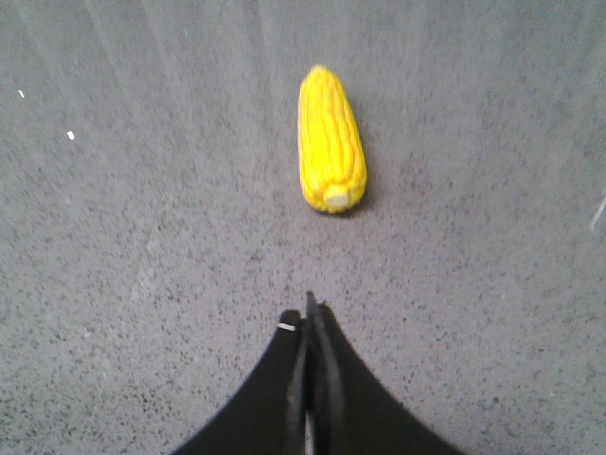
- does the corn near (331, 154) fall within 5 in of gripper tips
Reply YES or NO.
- NO
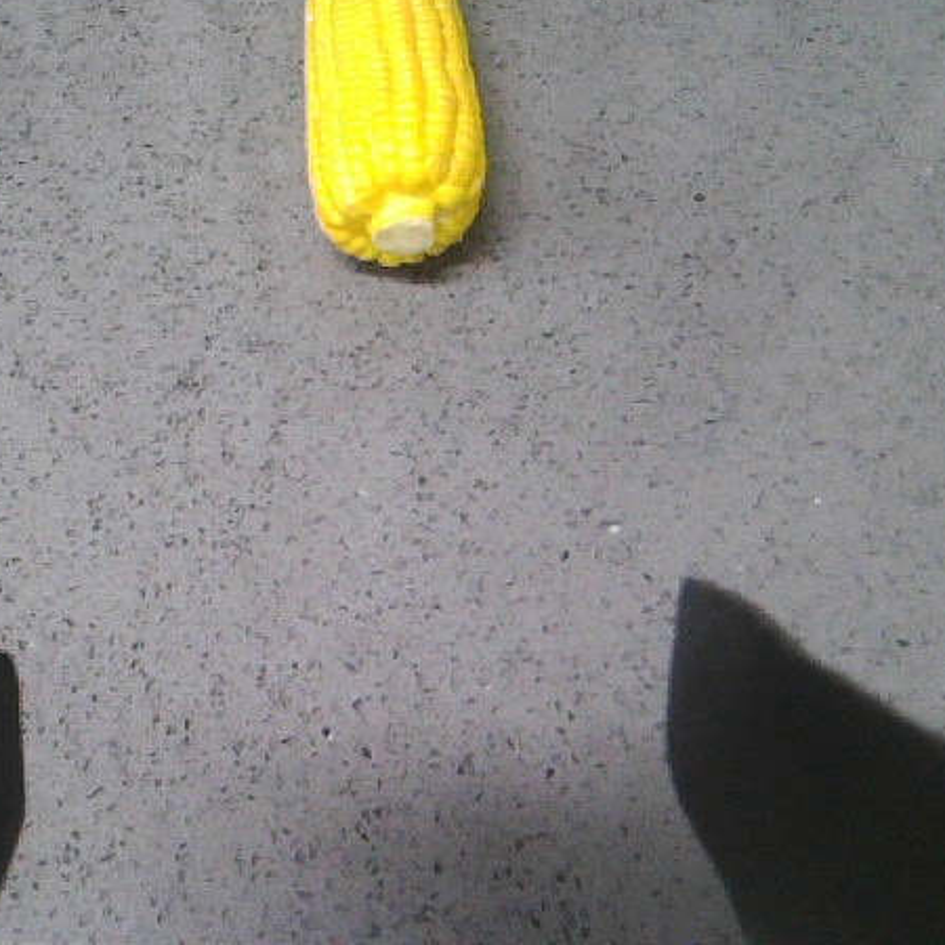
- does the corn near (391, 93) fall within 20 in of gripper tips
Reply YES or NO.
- YES
